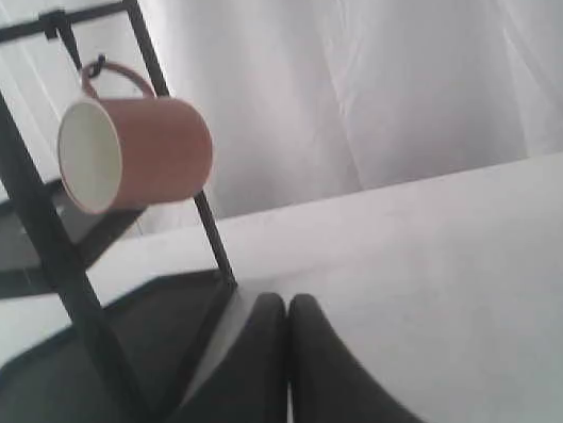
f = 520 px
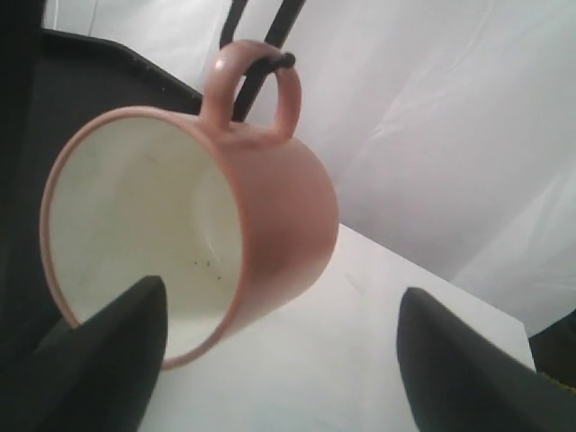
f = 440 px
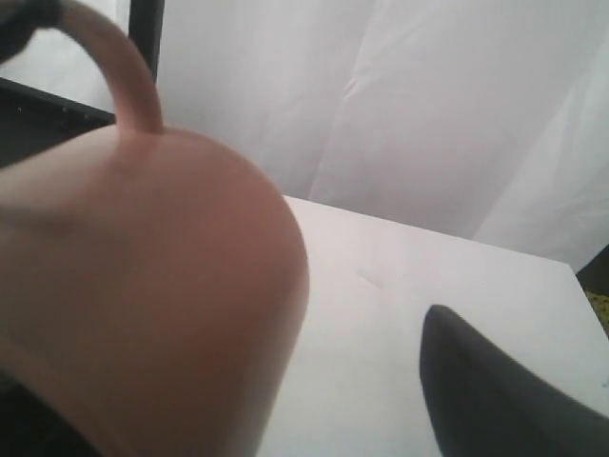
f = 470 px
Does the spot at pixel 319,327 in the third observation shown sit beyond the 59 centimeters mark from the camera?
Nope
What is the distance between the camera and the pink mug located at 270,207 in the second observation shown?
~14.4 centimeters
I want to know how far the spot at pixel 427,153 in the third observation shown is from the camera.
~58.0 centimeters
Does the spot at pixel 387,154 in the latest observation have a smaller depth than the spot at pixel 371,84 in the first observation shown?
Yep
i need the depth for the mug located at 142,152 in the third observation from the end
~37.5 centimeters
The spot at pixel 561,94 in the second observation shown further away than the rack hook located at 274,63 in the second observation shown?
Yep
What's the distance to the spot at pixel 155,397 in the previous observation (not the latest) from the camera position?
~33.7 centimeters
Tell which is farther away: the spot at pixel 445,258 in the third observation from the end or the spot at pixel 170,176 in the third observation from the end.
The spot at pixel 445,258 in the third observation from the end
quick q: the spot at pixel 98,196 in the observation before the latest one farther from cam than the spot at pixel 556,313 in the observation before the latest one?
Nope
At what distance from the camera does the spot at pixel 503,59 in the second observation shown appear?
~51.2 centimeters
